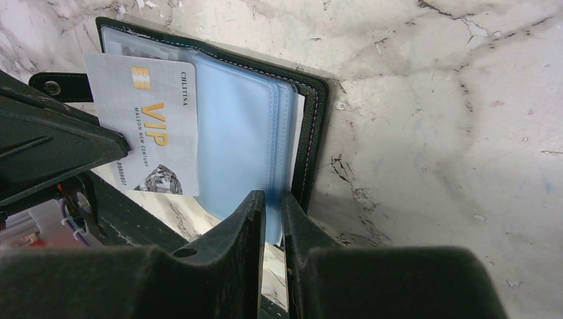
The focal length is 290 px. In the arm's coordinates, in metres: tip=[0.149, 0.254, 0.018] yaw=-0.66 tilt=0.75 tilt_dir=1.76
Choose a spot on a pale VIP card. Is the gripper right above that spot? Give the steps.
Pale VIP card: pixel (143, 126)
Spot straight below the gripper: (282, 191)
Offset right in the image ≈ -0.075 m
Offset up in the image ≈ 0.031 m
Image right, in the arm's axes = (cos(yaw), sin(yaw)) = (cos(-0.66), sin(-0.66)) = (0.790, -0.613)
Image up, in the arm's axes = (-sin(yaw), cos(yaw)) = (0.613, 0.790)
Move = offset right * image right + offset up * image up = -0.075 * (0.790, -0.613) + 0.031 * (0.613, 0.790) = (-0.040, 0.070) m
New position = tip + move = (0.149, 0.254) + (-0.040, 0.070) = (0.109, 0.324) m
Length of the move = sqrt((-0.040)^2 + 0.070^2) = 0.081 m
Lined up (within 0.02 m)? 0.081 >= 0.02, so no
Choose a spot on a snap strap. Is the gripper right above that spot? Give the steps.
Snap strap: pixel (50, 86)
Spot straight below the gripper: (282, 191)
Offset right in the image ≈ -0.159 m
Offset up in the image ≈ 0.048 m
Image right, in the arm's axes = (cos(yaw), sin(yaw)) = (cos(-0.66), sin(-0.66)) = (0.790, -0.613)
Image up, in the arm's axes = (-sin(yaw), cos(yaw)) = (0.613, 0.790)
Move = offset right * image right + offset up * image up = -0.159 * (0.790, -0.613) + 0.048 * (0.613, 0.790) = (-0.096, 0.135) m
New position = tip + move = (0.149, 0.254) + (-0.096, 0.135) = (0.053, 0.389) m
Length of the move = sqrt((-0.096)^2 + 0.135^2) = 0.166 m
Lined up (within 0.02 m)? 0.166 >= 0.02, so no
